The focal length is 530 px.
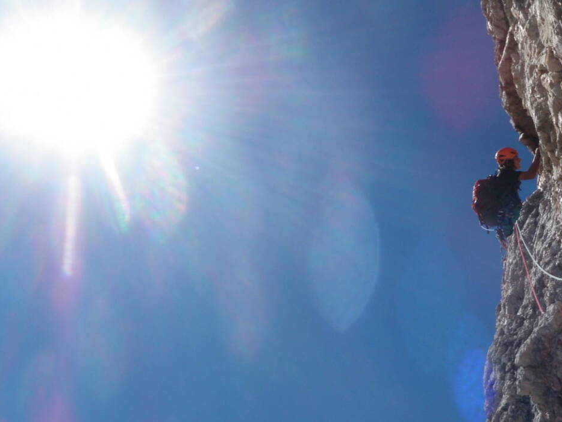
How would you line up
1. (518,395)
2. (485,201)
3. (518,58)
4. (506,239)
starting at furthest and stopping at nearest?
(506,239)
(485,201)
(518,395)
(518,58)

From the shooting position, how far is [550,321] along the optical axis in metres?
7.69

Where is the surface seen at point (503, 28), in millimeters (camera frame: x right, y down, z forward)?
(3693, -2927, 8169)

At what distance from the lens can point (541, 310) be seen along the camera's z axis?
30.9ft

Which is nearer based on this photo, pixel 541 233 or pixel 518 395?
pixel 518 395

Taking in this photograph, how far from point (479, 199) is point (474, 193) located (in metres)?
0.20

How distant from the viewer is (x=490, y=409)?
11836 mm

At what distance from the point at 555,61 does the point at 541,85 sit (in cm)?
58

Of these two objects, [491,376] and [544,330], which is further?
[491,376]

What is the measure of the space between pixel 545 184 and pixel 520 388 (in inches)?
202

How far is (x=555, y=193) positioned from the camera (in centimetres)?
803

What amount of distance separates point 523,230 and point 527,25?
8.20m

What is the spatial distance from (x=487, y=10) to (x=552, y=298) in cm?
519

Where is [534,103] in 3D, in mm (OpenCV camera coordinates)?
(3411, -1400, 6619)

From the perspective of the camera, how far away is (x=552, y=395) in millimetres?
7504

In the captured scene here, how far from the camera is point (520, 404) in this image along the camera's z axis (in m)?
9.56

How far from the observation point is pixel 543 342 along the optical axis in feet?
24.9

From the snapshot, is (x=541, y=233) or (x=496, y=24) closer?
(x=496, y=24)

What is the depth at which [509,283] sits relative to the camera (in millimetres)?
12854

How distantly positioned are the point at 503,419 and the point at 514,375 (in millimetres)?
864

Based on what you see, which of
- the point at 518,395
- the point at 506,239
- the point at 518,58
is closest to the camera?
the point at 518,58

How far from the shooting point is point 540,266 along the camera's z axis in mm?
10472

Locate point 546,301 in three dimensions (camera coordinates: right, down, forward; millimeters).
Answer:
(5117, 1707, 9493)
